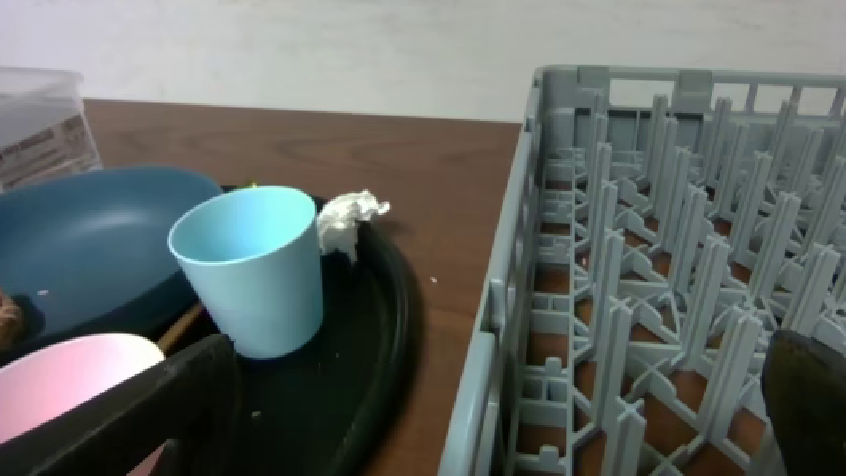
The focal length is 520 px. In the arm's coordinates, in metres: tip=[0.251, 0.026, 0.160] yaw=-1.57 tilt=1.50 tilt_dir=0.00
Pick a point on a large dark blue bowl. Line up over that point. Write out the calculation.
Large dark blue bowl: at (88, 273)
Going straight down, the gripper lands: below the image
Offset right in the image ≈ -0.308 m
Offset up in the image ≈ 0.232 m
Image right, in the arm's axes = (cos(yaw), sin(yaw)) = (cos(-1.57), sin(-1.57)) = (0.001, -1.000)
Image up, in the arm's axes = (-sin(yaw), cos(yaw)) = (1.000, 0.001)
Move = offset right * image right + offset up * image up = -0.308 * (0.001, -1.000) + 0.232 * (1.000, 0.001) = (0.232, 0.308) m
Goal = tip + move = (0.251, 0.026) + (0.232, 0.308) = (0.483, 0.334) m
Length of the move = sqrt(0.232^2 + 0.308^2) = 0.386 m
Lined up before moving (within 0.02 m)? 0.386 >= 0.02, so no
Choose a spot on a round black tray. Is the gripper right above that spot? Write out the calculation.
Round black tray: at (322, 392)
Going straight down, the gripper lands: below the image
Offset right in the image ≈ -0.106 m
Offset up in the image ≈ 0.134 m
Image right, in the arm's axes = (cos(yaw), sin(yaw)) = (cos(-1.57), sin(-1.57)) = (0.001, -1.000)
Image up, in the arm's axes = (-sin(yaw), cos(yaw)) = (1.000, 0.001)
Move = offset right * image right + offset up * image up = -0.106 * (0.001, -1.000) + 0.134 * (1.000, 0.001) = (0.134, 0.106) m
Goal = tip + move = (0.251, 0.026) + (0.134, 0.106) = (0.385, 0.132) m
Length of the move = sqrt(0.134^2 + 0.106^2) = 0.171 m
Lined up (within 0.02 m)? 0.171 >= 0.02, so no
